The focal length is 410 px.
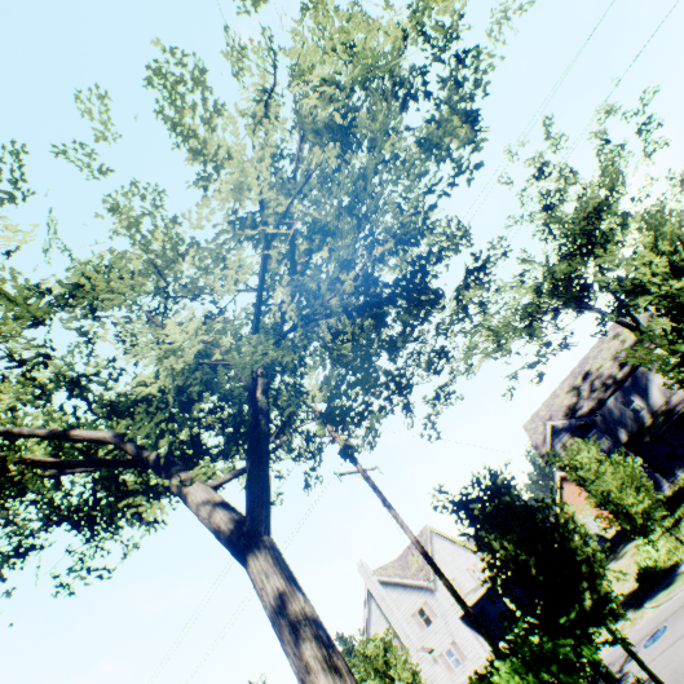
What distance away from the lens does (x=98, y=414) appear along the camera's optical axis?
8.00 m

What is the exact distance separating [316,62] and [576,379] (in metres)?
41.0

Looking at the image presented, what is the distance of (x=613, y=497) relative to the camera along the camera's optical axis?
17.6 metres

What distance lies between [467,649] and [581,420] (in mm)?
21014

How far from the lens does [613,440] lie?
3264 cm

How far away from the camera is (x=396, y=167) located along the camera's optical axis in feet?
18.8

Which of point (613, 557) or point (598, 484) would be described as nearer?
point (598, 484)

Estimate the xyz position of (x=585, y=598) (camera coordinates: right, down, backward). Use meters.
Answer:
(5.53, 5.79, -9.42)

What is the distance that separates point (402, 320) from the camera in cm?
542

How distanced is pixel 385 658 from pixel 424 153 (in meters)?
28.9

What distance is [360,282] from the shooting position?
427cm

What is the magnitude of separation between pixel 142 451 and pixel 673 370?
10381 millimetres

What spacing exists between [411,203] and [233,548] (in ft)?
15.1

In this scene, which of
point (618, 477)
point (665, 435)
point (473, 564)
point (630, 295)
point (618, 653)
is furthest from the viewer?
point (473, 564)

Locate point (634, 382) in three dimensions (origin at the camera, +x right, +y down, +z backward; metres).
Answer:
(23.11, 3.10, -32.29)

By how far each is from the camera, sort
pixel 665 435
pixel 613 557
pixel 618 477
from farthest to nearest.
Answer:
1. pixel 665 435
2. pixel 613 557
3. pixel 618 477

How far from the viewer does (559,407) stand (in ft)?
125

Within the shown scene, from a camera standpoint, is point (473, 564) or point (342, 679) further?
point (473, 564)

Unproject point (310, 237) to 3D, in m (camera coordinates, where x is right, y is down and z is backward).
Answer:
(-0.59, -2.03, -7.92)

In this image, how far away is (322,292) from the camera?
14.0 feet

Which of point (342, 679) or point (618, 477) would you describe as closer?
point (342, 679)

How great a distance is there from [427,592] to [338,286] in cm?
4092

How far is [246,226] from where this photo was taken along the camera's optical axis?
14.6ft
